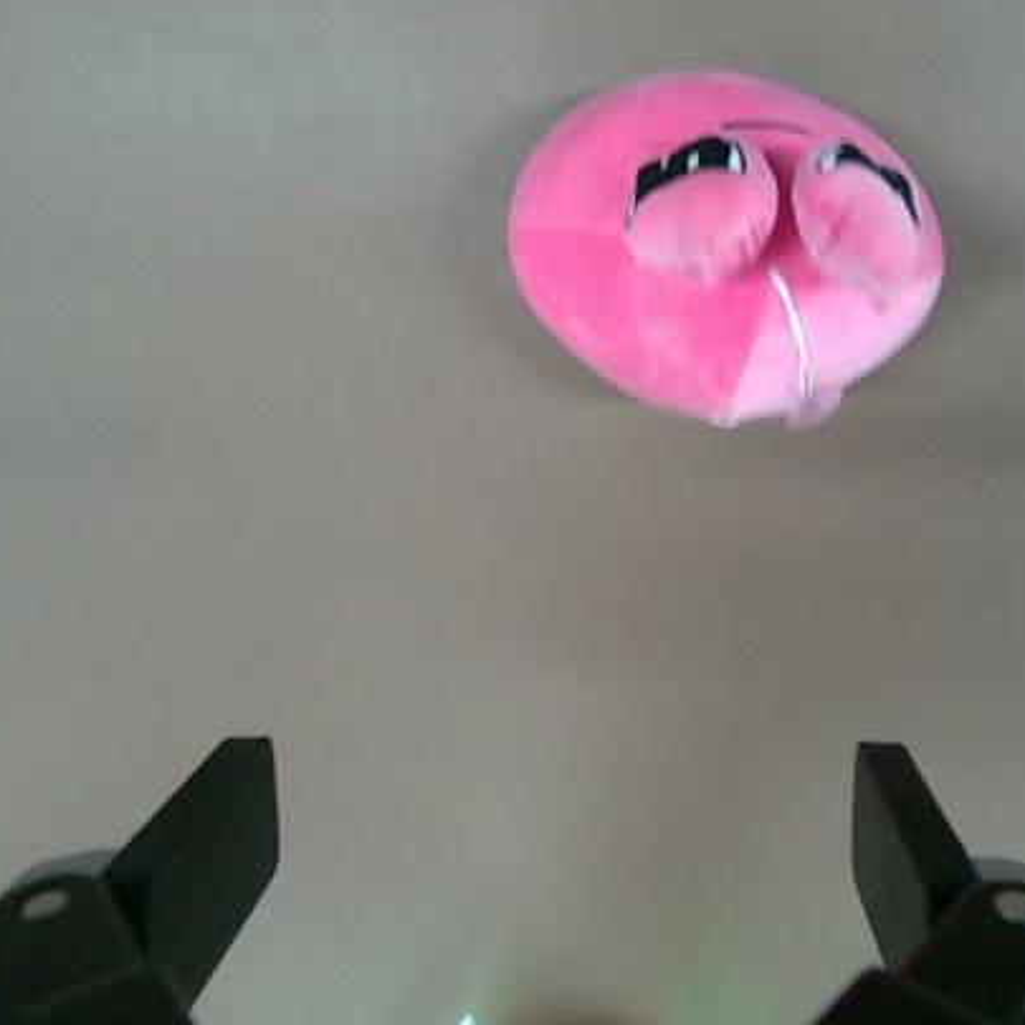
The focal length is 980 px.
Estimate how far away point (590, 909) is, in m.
0.635
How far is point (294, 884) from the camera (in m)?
0.636
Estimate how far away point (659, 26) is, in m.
0.480
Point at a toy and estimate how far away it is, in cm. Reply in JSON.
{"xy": [725, 246], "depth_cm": 33.7}
